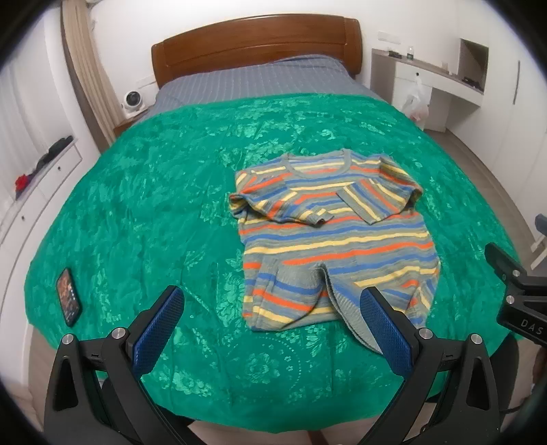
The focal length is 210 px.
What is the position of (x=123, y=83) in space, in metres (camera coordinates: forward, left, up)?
(1.330, 1.435, 1.405)

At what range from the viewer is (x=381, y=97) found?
1391mm

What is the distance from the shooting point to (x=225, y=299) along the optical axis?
28.8cm

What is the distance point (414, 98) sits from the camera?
1.113 metres

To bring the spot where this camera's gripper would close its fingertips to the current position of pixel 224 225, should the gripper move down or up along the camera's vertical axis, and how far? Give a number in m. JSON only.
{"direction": "up", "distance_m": 0.037}

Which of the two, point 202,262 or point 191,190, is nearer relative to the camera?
point 202,262

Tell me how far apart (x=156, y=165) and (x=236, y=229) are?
1.138 feet

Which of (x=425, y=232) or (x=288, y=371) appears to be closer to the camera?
(x=288, y=371)

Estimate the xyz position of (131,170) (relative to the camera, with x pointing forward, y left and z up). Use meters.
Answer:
(0.505, 0.404, 0.164)

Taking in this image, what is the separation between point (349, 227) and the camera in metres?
0.343

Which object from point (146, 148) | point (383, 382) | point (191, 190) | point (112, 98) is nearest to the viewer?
point (383, 382)

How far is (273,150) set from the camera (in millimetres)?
501

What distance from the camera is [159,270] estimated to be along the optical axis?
0.317 m

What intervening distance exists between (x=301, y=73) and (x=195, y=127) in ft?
2.673

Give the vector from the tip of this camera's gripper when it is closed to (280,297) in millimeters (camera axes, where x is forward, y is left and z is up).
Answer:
(149, -15, -62)

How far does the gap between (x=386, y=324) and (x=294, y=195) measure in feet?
1.088

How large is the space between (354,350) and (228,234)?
0.268m

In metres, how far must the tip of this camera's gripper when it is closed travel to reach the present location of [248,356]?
0.177

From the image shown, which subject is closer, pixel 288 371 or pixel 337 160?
pixel 288 371

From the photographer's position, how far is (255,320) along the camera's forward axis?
0.857 ft

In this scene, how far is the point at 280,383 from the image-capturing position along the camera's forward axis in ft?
0.707

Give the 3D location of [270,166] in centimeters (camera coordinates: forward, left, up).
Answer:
(45.2, -0.3, 13.1)

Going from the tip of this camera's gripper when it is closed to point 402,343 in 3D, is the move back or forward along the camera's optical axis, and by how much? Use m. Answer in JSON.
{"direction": "back", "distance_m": 0.069}

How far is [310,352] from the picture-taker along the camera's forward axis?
0.237 meters

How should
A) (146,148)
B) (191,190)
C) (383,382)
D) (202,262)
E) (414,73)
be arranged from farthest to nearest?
(414,73) → (146,148) → (191,190) → (202,262) → (383,382)

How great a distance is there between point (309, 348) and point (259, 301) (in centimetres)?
9.5

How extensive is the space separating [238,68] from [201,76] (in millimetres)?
247
